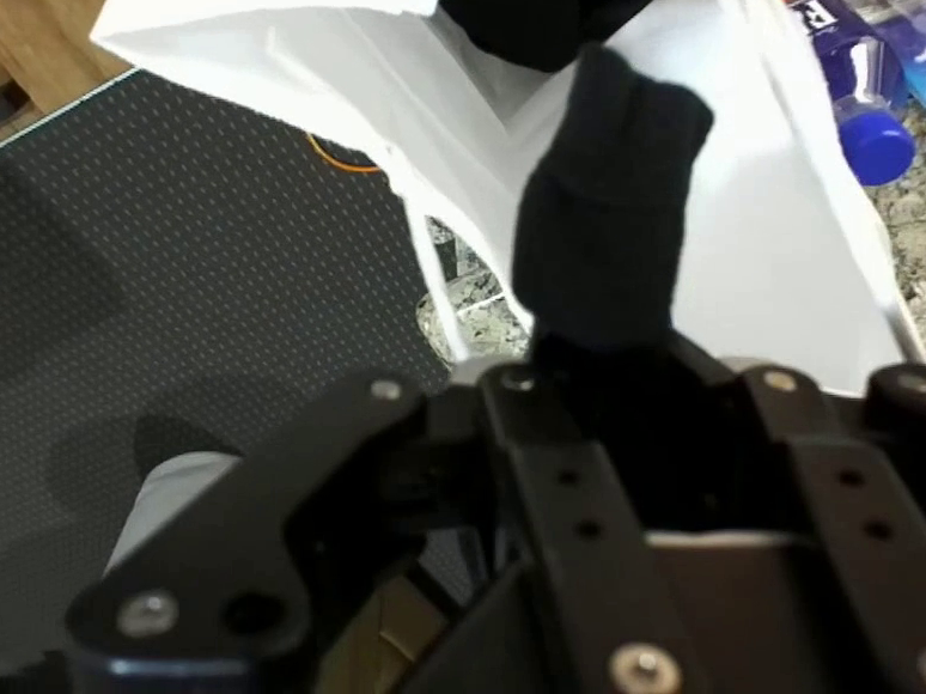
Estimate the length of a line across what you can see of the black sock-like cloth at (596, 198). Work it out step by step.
Real span ~ 2.5 cm
Opposite edges: (525, 184), (685, 216)
Span in pixels = sqrt((685 - 525)**2 + (216 - 184)**2) = 163 px
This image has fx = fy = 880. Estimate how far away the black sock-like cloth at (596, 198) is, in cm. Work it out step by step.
Distance = focal length * real span / span in pixels = 880 * 2.5 / 163 = 13.5 cm
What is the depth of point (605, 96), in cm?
13.2
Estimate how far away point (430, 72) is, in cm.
42.2
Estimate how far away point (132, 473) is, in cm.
199.1
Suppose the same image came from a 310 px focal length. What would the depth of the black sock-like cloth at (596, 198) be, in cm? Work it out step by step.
Distance = focal length * real span / span in pixels = 310 * 2.5 / 163 = 4.8 cm
